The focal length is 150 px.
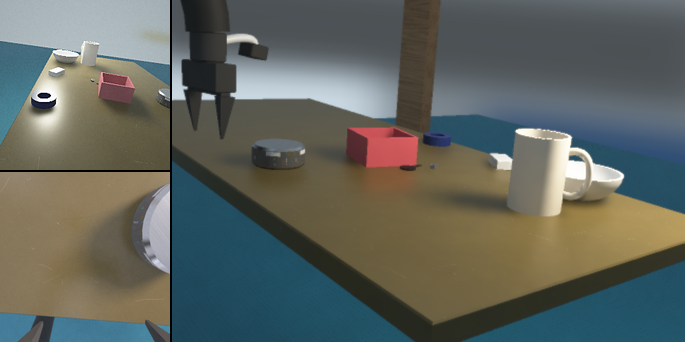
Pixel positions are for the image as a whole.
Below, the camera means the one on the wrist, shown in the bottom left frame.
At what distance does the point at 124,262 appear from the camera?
170 mm

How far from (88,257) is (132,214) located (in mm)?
63

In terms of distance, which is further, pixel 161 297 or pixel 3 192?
pixel 161 297

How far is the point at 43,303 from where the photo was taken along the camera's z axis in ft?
0.57

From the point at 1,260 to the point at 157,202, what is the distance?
0.16 meters

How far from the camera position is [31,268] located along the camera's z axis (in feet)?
0.54

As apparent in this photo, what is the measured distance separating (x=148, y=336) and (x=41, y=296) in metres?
1.20

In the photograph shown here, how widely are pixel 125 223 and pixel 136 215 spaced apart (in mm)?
16

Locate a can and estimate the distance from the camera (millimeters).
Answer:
(166, 227), 129 millimeters

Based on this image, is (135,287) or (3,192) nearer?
(3,192)

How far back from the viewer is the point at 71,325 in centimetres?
106.8

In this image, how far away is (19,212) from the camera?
0.15 m

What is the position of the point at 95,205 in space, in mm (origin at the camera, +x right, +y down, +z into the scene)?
(11, -51, 156)

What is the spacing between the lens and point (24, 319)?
1.04 m

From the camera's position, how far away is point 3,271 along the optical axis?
0.16m

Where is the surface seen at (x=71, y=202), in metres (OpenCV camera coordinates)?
(-0.013, -0.055, 0.154)

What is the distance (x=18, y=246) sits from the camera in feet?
0.52
